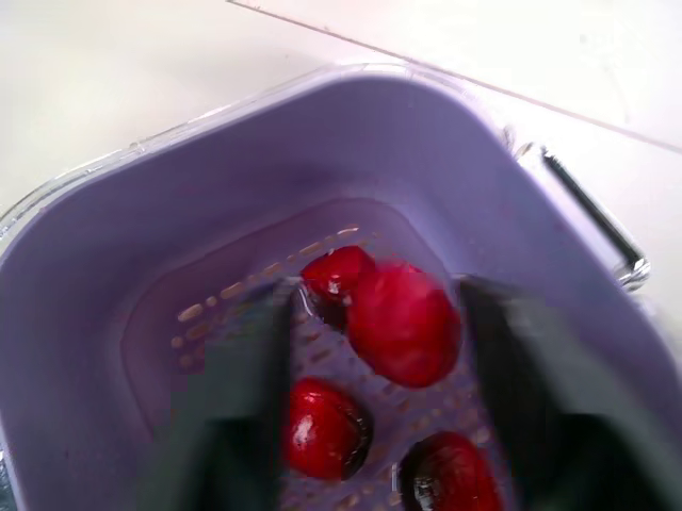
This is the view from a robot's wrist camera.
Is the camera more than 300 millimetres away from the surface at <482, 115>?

nope

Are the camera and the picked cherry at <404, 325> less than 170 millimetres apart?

yep

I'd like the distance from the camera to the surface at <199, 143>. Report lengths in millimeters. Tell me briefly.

116 millimetres.

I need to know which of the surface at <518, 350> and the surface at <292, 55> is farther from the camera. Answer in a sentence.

That's the surface at <292, 55>.

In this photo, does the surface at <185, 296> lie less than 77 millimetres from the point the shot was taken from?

nope

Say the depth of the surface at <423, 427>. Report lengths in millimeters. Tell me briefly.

Roughly 153 millimetres from the viewpoint.

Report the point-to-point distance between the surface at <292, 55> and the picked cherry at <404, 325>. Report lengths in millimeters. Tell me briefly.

approx 189 millimetres

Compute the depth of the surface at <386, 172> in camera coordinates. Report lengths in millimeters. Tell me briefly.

Around 168 millimetres.

